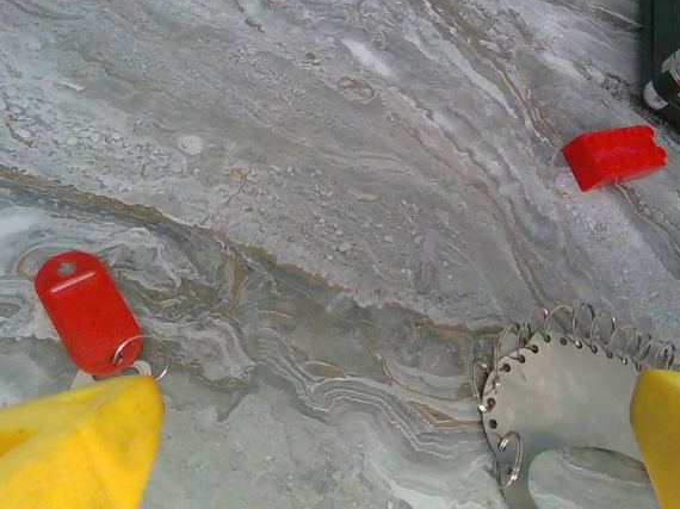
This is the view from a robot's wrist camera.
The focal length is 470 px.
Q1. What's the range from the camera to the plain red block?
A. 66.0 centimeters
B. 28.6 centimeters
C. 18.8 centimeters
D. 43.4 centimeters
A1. B

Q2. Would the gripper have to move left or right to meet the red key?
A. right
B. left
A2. B

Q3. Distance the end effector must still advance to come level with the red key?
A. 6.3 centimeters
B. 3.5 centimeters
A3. A

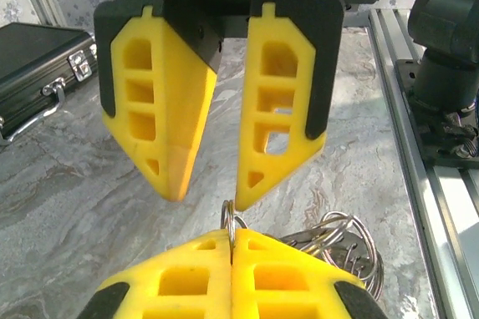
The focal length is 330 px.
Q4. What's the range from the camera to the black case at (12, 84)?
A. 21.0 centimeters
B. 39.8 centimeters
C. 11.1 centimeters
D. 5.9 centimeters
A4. B

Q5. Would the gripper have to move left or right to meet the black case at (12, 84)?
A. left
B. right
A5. A

